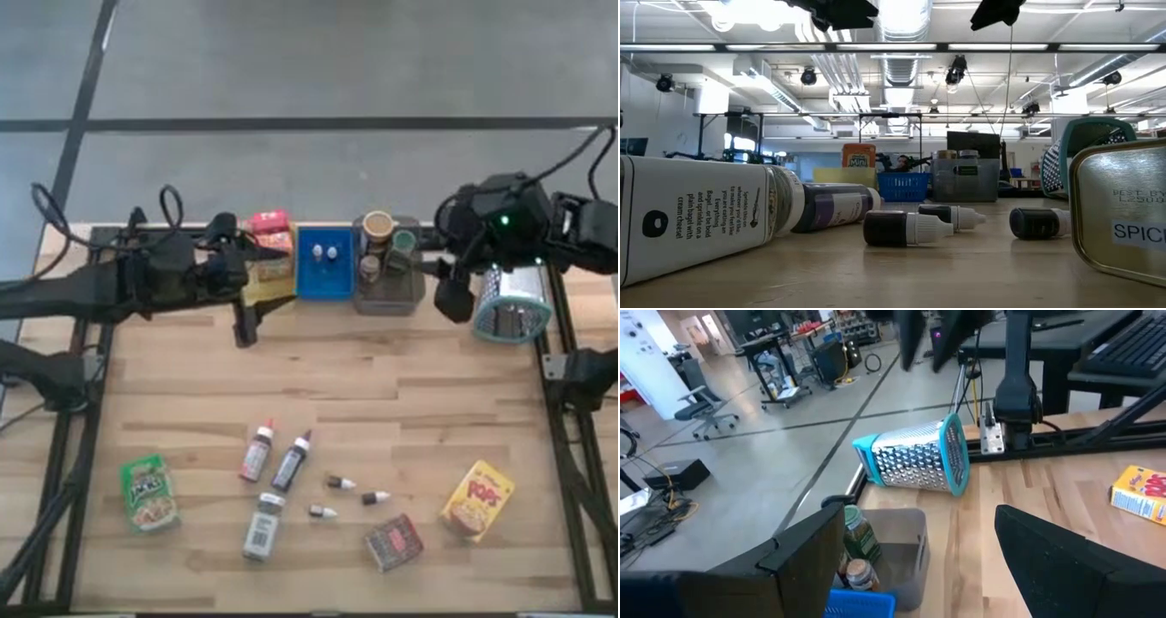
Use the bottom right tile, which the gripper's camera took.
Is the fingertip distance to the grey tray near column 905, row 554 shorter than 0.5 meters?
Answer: Yes.
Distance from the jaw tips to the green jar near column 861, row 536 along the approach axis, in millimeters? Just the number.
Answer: 284
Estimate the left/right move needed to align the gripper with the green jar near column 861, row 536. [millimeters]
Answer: left by 67
